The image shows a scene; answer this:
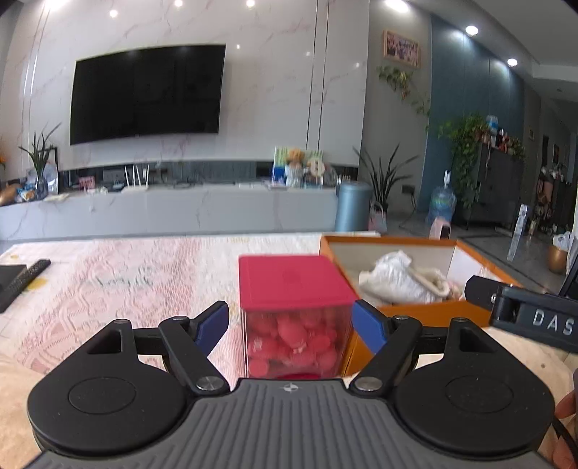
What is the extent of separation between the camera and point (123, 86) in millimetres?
1390

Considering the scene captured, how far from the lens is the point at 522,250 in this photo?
6.500 ft

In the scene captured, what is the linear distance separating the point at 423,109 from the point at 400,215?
108.2 centimetres

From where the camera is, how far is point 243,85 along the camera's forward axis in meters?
1.712

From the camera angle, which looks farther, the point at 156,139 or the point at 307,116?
the point at 307,116

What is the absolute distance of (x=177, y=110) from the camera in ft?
5.186

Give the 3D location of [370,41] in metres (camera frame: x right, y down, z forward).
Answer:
(0.692, -1.725, 1.773)

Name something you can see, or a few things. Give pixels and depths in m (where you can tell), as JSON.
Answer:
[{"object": "pink patterned table cover", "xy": [108, 289], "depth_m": 0.413}, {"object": "red-lidded clear box", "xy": [294, 318]}]

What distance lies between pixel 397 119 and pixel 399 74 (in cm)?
43.7

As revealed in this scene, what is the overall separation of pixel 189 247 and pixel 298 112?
1.654 m

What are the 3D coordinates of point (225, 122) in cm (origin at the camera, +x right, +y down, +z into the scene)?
(-47.3, -87.0, 179.3)

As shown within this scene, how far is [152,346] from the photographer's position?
0.273 ft

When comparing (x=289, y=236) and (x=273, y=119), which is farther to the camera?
(x=273, y=119)

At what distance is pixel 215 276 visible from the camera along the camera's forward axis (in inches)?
19.85

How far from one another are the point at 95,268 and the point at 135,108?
1566 millimetres

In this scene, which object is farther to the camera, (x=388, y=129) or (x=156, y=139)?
(x=388, y=129)

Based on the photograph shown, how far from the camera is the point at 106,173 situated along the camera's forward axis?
5.496ft

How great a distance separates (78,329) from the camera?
30.0 cm
